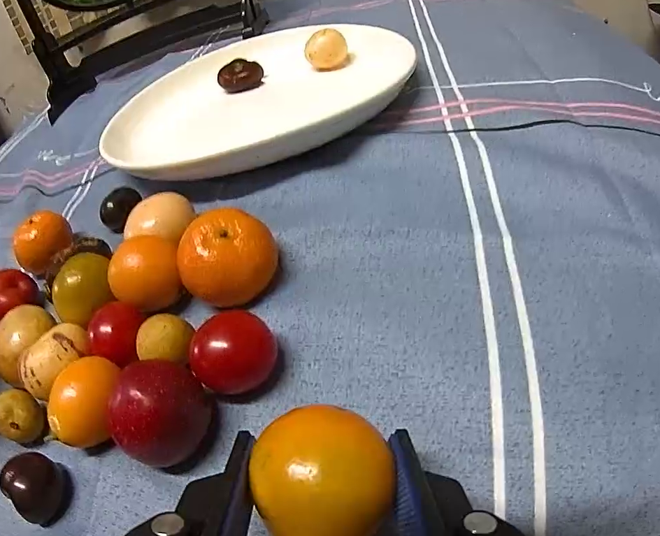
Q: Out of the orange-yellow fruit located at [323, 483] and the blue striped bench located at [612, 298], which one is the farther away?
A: The blue striped bench
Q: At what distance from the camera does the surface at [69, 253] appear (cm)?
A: 22.3 cm
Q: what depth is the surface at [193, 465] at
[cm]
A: 14.1 cm
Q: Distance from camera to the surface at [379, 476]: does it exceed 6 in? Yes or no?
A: No
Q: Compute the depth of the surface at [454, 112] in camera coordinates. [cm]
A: 26.5 cm
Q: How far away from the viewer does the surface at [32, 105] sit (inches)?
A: 52.2 in
